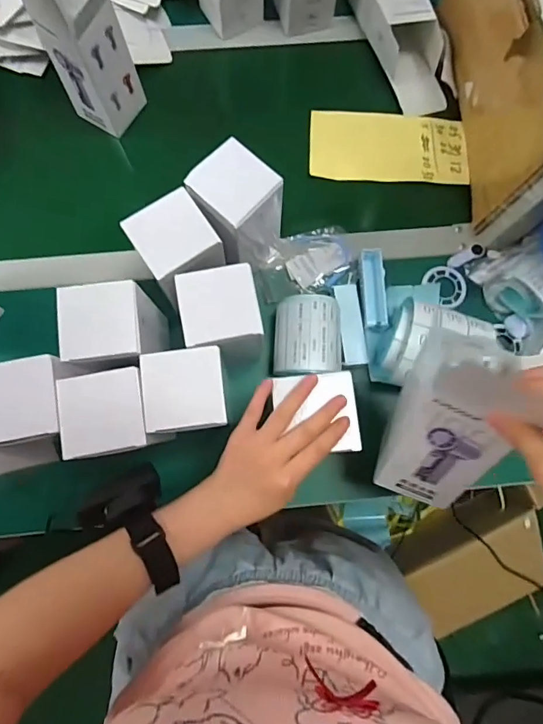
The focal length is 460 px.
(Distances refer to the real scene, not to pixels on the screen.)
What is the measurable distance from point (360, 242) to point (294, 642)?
455 millimetres

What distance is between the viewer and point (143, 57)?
63.5 cm

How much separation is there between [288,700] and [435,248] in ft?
1.768

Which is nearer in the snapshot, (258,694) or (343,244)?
(258,694)

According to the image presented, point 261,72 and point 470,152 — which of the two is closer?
point 470,152

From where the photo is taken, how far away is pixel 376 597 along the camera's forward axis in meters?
0.443

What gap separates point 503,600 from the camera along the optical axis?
901mm

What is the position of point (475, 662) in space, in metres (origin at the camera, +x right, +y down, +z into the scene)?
(0.533, 0.783, 1.253)

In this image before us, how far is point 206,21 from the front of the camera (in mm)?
666

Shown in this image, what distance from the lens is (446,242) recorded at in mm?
619

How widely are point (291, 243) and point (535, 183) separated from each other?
283 mm

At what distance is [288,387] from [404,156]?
0.413m

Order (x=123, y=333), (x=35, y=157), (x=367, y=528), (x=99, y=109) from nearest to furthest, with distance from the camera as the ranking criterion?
(x=123, y=333) < (x=99, y=109) < (x=35, y=157) < (x=367, y=528)

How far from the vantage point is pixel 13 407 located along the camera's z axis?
40.0 centimetres

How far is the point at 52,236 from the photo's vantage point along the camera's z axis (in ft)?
3.229

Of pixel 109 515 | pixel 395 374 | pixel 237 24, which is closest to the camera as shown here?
pixel 109 515

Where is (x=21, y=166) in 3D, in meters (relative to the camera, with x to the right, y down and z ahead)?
(-0.493, -0.387, 0.887)

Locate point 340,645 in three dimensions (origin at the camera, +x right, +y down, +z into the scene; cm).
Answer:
(4.6, 19.0, 32.1)

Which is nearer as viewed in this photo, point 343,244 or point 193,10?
point 343,244

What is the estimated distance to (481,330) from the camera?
1.709 feet

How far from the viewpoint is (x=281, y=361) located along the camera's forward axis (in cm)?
53.1

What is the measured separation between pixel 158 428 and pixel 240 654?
182mm

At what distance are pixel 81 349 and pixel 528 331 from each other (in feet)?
1.715
